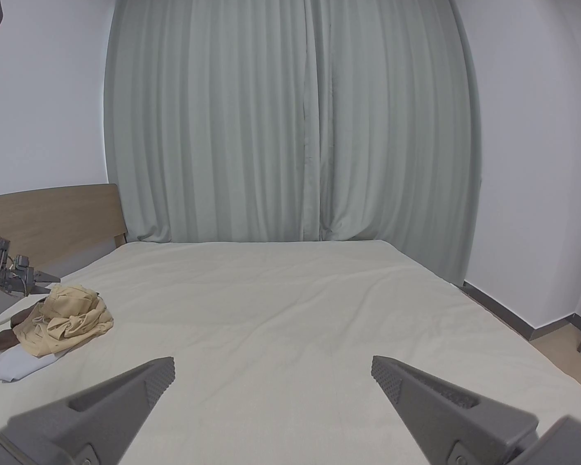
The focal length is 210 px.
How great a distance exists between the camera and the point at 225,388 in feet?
1.123

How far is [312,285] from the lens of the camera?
79.9 centimetres

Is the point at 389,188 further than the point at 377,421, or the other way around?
the point at 389,188

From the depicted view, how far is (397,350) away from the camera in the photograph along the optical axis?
0.444 metres

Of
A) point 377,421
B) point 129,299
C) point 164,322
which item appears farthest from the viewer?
point 129,299

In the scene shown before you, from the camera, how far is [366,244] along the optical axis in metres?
1.376

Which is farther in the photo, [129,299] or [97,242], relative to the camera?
[97,242]

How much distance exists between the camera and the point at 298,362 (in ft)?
1.379

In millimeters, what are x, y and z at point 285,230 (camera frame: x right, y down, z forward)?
(-33, -14, 1507)

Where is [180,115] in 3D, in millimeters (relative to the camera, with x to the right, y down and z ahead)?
(-738, -827, 1273)

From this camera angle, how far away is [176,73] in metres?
1.180

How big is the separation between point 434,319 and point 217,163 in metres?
1.436

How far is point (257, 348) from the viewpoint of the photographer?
46.1 centimetres

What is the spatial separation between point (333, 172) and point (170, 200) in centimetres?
114.6

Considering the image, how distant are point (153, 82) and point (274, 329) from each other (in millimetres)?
1747

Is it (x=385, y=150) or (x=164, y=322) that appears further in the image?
(x=385, y=150)

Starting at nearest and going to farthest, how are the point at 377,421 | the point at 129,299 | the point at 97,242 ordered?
1. the point at 377,421
2. the point at 129,299
3. the point at 97,242

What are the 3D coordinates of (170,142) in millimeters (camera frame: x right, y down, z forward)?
(-811, -639, 1287)

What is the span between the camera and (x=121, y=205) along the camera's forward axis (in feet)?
4.286

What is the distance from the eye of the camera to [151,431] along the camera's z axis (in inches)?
8.83

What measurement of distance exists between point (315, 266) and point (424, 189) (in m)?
1.022

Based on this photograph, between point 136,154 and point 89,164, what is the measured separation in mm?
356

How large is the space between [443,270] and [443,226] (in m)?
0.352
